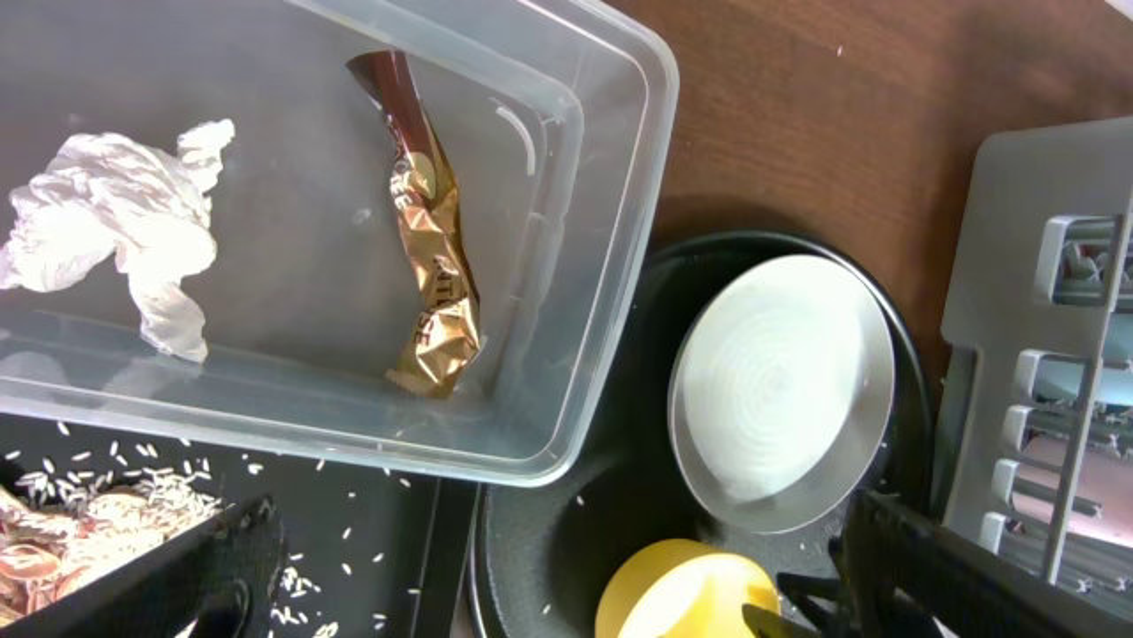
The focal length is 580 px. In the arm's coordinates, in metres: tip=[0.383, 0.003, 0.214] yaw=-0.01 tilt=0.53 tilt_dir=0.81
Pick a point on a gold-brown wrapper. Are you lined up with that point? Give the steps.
Gold-brown wrapper: at (443, 348)
Spot straight below the gripper: (414, 359)
Offset right in the picture ≈ 0.013 m
Offset up in the picture ≈ 0.005 m
Picture right, in the arm's axes = (cos(yaw), sin(yaw)) = (cos(-0.01), sin(-0.01)) = (1.000, -0.010)
Picture up, in the arm's axes = (-sin(yaw), cos(yaw)) = (0.010, 1.000)
Move = offset right * picture right + offset up * picture up = 0.013 * (1.000, -0.010) + 0.005 * (0.010, 1.000) = (0.013, 0.005) m
Target = tip + move = (0.383, 0.003) + (0.013, 0.005) = (0.396, 0.008) m
Distance to move = sqrt(0.013^2 + 0.005^2) = 0.014 m
Lined up (within 0.02 m)? 0.014 < 0.02, so yes
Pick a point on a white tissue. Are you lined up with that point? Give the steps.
White tissue: at (115, 201)
Spot straight below the gripper: (414, 359)
Offset right in the picture ≈ -0.111 m
Offset up in the picture ≈ 0.067 m
Picture right, in the arm's axes = (cos(yaw), sin(yaw)) = (cos(-0.01), sin(-0.01)) = (1.000, -0.010)
Picture up, in the arm's axes = (-sin(yaw), cos(yaw)) = (0.010, 1.000)
Move = offset right * picture right + offset up * picture up = -0.111 * (1.000, -0.010) + 0.067 * (0.010, 1.000) = (-0.110, 0.068) m
Target = tip + move = (0.383, 0.003) + (-0.110, 0.068) = (0.273, 0.071) m
Distance to move = sqrt((-0.110)^2 + 0.068^2) = 0.129 m
Lined up (within 0.02 m)? 0.129 >= 0.02, so no
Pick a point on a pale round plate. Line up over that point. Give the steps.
Pale round plate: at (781, 392)
Spot straight below the gripper: (414, 359)
Offset right in the picture ≈ 0.251 m
Offset up in the picture ≈ -0.037 m
Picture right, in the arm's axes = (cos(yaw), sin(yaw)) = (cos(-0.01), sin(-0.01)) = (1.000, -0.010)
Picture up, in the arm's axes = (-sin(yaw), cos(yaw)) = (0.010, 1.000)
Move = offset right * picture right + offset up * picture up = 0.251 * (1.000, -0.010) + (-0.037) * (0.010, 1.000) = (0.251, -0.040) m
Target = tip + move = (0.383, 0.003) + (0.251, -0.040) = (0.634, -0.037) m
Distance to move = sqrt(0.251^2 + (-0.040)^2) = 0.254 m
Lined up to begin with (within 0.02 m)? 0.254 >= 0.02, so no
